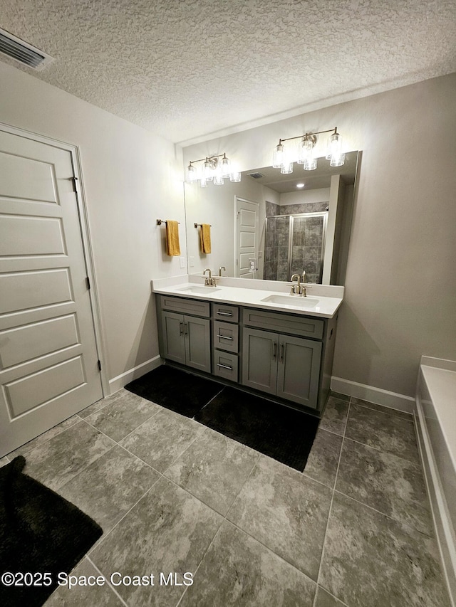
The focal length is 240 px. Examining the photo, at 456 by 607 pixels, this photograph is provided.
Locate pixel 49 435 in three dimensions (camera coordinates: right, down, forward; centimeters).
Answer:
(-133, 98, 179)

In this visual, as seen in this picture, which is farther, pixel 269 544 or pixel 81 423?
pixel 81 423

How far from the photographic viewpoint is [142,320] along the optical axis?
2.53 metres

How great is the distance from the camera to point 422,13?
1159 millimetres

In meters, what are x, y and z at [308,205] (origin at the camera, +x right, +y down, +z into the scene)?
(0.73, -0.89, 2.18)

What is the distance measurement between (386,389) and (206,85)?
9.10 feet

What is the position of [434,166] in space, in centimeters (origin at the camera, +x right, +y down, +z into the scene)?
(143, -95, 167)

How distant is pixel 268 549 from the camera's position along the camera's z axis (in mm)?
1112

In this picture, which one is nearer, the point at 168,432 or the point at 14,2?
the point at 14,2

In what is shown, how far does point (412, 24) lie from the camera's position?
1.22m

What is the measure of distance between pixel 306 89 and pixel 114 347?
8.64 feet

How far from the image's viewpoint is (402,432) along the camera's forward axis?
1.80 m

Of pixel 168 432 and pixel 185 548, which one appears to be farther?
pixel 168 432

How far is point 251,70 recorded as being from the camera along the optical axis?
156 centimetres

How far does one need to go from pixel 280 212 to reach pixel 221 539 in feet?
7.77

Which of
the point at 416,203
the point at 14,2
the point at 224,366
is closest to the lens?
the point at 14,2

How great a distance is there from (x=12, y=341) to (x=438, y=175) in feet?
10.2

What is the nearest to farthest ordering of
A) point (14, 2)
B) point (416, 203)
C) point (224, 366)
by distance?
point (14, 2) < point (416, 203) < point (224, 366)

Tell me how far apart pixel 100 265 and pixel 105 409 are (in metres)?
1.24

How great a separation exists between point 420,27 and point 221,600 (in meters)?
2.80

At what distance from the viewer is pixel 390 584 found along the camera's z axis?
99cm

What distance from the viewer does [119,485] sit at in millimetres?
1406

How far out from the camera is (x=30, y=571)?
3.40ft
